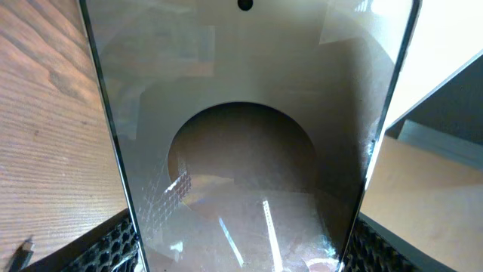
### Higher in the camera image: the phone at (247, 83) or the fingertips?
the phone at (247, 83)

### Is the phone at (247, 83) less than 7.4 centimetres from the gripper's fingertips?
yep

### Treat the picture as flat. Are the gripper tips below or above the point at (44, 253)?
above

